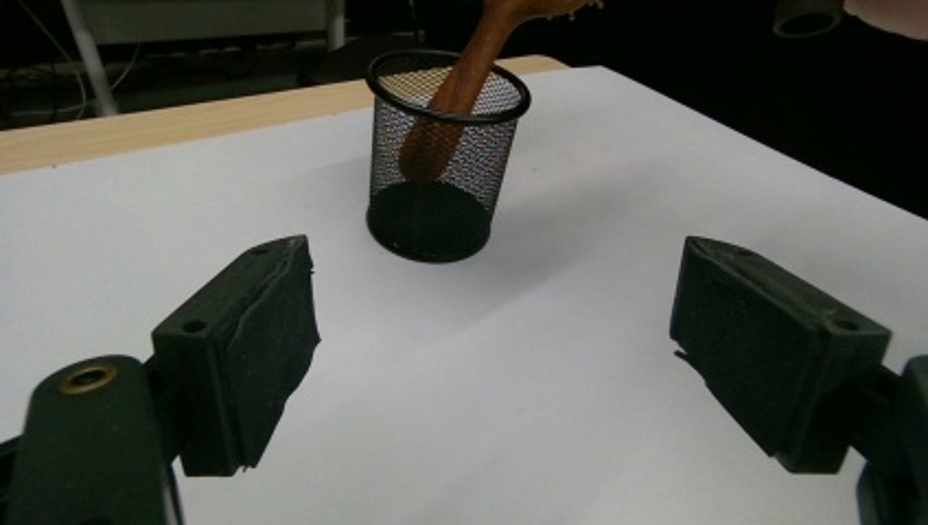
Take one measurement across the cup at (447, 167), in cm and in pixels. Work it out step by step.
Real size ≈ 12.8 cm
Endpoints: (447, 53), (447, 261)
Size in pixels = 261 - 53 = 208 px
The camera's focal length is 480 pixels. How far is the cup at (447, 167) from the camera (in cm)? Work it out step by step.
Depth = focal length · real size / size in pixels = 480 · 12.8 / 208 = 29.5 cm
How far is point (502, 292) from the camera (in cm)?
28.6
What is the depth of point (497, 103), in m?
0.28
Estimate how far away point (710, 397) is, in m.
0.25
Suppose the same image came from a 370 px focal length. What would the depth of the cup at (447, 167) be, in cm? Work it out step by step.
Depth = focal length · real size / size in pixels = 370 · 12.8 / 208 = 22.8 cm
